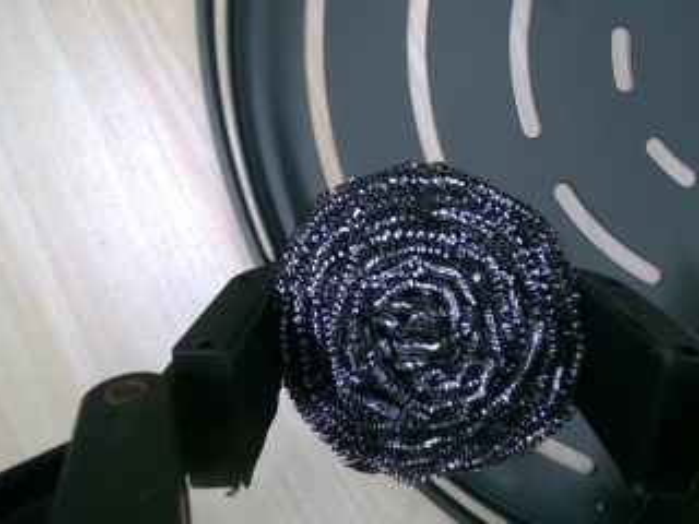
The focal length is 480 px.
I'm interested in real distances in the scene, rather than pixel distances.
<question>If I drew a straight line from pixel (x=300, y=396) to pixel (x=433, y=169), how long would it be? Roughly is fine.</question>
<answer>5 cm</answer>
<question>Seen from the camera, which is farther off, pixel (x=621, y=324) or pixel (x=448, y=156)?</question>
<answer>Pixel (x=448, y=156)</answer>
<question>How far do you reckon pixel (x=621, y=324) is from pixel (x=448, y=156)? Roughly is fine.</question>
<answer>12 cm</answer>
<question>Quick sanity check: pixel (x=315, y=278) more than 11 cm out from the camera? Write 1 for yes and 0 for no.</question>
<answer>0</answer>
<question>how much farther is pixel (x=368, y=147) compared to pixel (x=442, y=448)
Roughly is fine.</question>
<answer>10 cm</answer>
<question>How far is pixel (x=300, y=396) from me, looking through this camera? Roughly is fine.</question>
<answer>9 cm</answer>
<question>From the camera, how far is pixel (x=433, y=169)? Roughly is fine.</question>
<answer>8 cm</answer>
